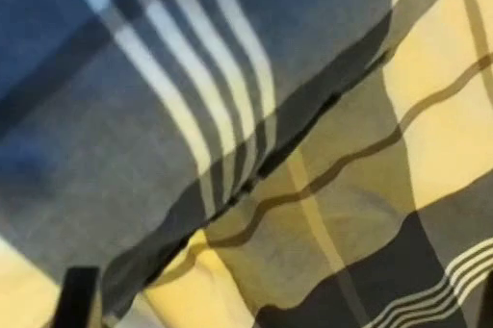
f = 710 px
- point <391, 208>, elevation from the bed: 0 millimetres
